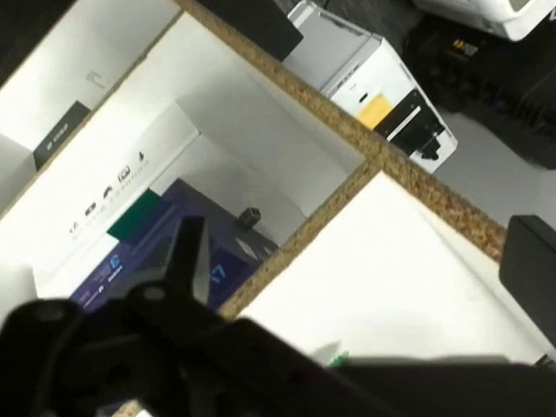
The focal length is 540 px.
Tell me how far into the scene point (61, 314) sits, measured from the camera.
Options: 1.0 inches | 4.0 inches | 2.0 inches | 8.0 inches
4.0 inches

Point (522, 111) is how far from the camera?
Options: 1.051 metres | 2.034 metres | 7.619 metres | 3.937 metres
1.051 metres

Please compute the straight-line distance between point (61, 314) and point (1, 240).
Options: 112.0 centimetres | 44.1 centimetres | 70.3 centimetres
44.1 centimetres

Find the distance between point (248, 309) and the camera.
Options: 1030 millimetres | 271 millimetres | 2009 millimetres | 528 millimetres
271 millimetres

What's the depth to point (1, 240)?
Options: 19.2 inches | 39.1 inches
19.2 inches

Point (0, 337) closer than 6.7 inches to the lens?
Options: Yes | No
Yes

